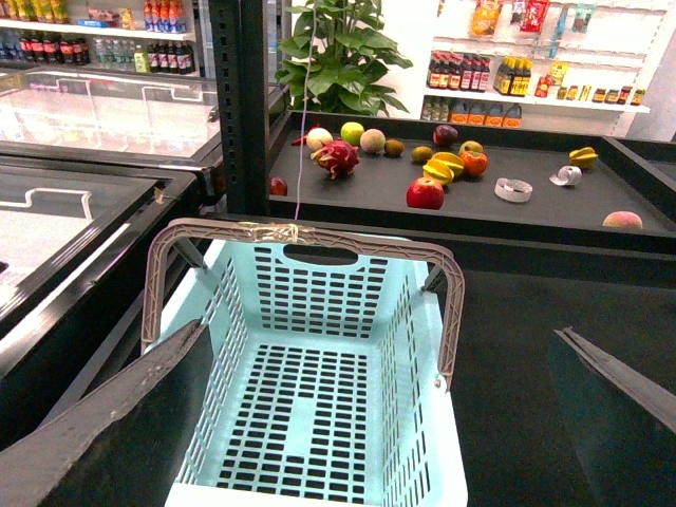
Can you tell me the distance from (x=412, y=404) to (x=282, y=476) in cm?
19.0

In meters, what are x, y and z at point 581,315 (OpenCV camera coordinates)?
(0.470, 0.108, 0.807)

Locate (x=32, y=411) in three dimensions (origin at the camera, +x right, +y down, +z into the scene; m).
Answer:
(-0.331, 0.165, 0.452)

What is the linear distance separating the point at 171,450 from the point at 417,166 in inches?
55.50

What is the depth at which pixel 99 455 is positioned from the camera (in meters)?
0.064

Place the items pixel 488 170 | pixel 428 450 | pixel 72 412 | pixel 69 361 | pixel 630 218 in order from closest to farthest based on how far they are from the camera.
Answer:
1. pixel 72 412
2. pixel 428 450
3. pixel 69 361
4. pixel 630 218
5. pixel 488 170

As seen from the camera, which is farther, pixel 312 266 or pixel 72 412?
pixel 312 266

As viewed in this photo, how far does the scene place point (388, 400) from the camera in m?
0.555

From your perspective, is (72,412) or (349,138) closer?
(72,412)

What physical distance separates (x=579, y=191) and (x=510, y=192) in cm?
27.9

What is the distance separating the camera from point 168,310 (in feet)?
1.420

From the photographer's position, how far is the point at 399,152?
4.806 ft

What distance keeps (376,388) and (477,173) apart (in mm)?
939

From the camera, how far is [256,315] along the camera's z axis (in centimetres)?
67.6

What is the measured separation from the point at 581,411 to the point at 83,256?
0.679 metres

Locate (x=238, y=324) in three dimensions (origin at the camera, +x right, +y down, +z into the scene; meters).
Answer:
(-0.149, 0.098, 0.631)

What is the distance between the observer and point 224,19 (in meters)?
0.692

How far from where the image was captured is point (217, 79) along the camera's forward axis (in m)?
0.750

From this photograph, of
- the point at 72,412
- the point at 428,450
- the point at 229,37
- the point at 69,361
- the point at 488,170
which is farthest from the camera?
the point at 488,170

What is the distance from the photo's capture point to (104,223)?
687 millimetres

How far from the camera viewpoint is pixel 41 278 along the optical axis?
0.556 meters

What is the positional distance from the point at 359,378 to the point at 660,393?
58.5cm

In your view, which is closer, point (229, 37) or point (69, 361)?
point (69, 361)
